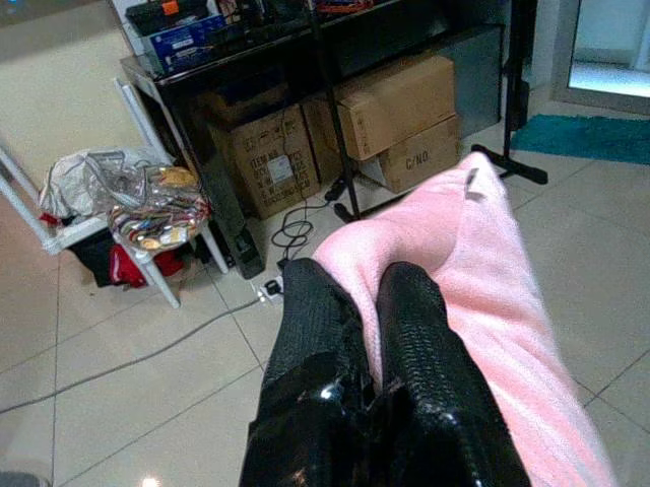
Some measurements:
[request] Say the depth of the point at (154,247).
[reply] About 1234 mm from the camera.
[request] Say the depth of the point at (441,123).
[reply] About 1523 mm from the camera.
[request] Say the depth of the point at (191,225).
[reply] About 1252 mm from the camera.
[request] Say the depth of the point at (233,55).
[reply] About 1081 mm from the camera.
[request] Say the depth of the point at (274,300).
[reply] About 1302 mm from the camera.
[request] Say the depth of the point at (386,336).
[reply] About 70 mm from the camera.
